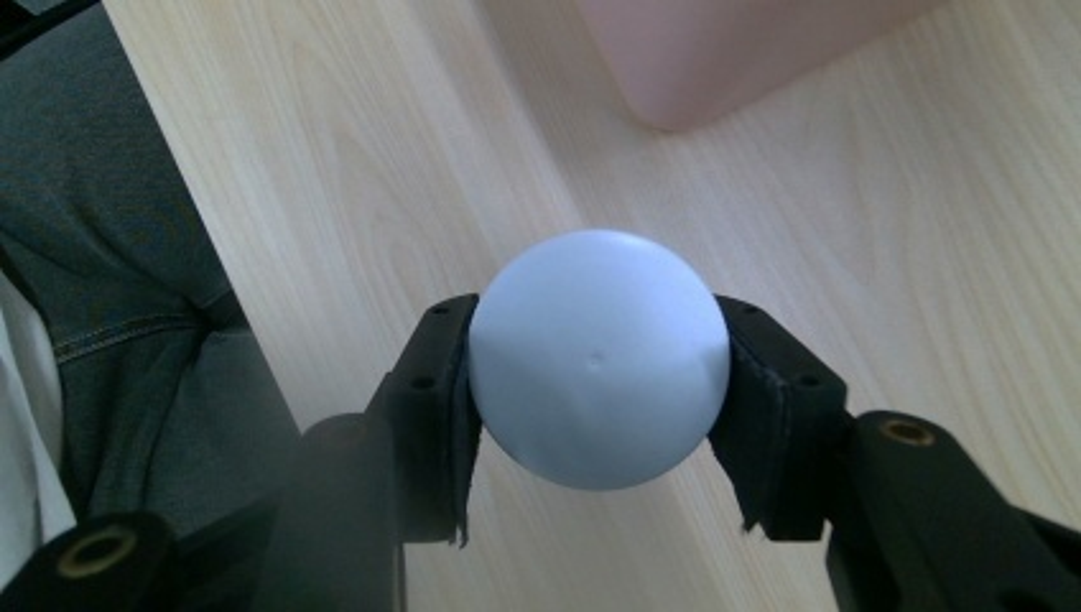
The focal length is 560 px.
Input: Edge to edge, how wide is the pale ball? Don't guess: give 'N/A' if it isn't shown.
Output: about 4.0 cm
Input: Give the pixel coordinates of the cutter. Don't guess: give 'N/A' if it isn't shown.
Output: N/A
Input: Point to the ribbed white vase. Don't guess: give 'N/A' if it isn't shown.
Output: N/A
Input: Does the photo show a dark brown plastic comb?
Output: no
